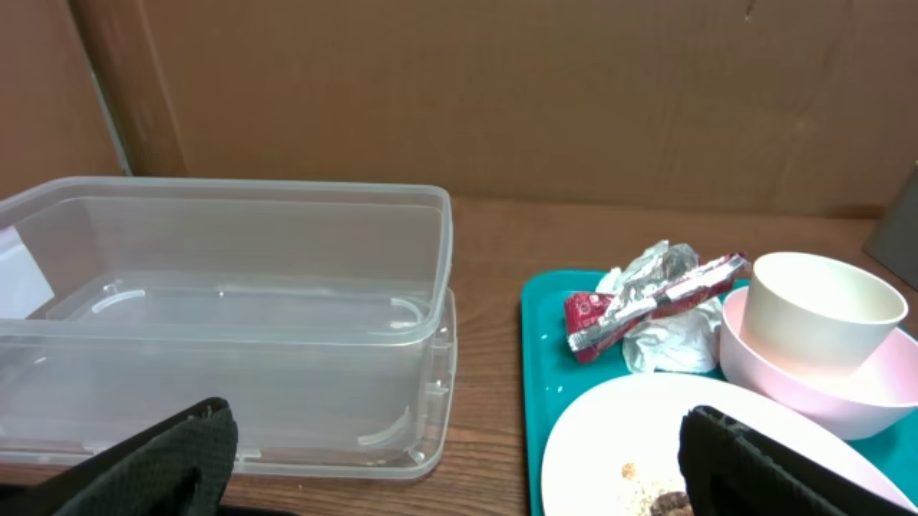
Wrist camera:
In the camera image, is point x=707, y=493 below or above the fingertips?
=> Below
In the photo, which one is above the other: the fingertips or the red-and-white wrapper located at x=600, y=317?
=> The red-and-white wrapper located at x=600, y=317
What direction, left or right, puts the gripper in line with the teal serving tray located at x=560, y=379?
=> Right
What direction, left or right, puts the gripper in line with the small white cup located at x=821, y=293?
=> Right
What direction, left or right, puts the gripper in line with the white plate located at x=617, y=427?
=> Right
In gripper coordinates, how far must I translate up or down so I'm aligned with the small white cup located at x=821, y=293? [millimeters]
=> Down 81 millimeters
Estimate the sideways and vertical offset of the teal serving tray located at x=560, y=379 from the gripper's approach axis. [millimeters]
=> Right 70 millimeters, then down 150 millimeters
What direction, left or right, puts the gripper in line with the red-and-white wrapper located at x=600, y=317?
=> Right
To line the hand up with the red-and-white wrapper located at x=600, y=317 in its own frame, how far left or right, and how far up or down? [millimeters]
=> Right 98 millimeters, then down 110 millimeters
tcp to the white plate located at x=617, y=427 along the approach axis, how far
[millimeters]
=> About 139 millimeters
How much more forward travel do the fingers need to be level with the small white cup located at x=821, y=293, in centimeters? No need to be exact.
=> About 19 centimeters
